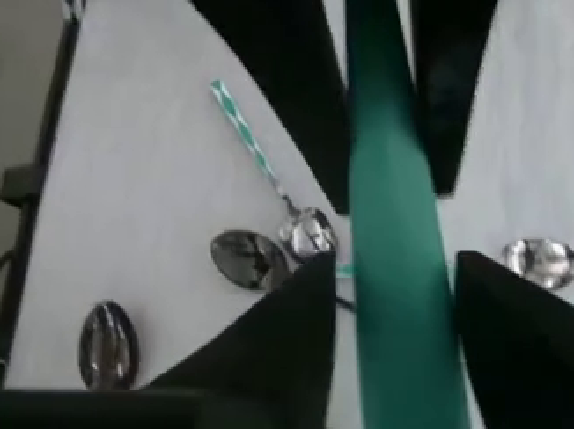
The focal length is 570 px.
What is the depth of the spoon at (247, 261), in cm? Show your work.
Actual size ≈ 4.0 cm
Edge pixels: (229, 280), (270, 239)
Size in pixels = sqrt((270 - 229)^2 + (280 - 239)^2) = 58 px
Distance from the camera = focal length * actual size / size in pixels = 570 * 4.0 / 58 = 39.3 cm
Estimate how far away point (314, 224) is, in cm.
40.9
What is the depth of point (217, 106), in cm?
46.0
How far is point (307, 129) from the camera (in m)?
0.106
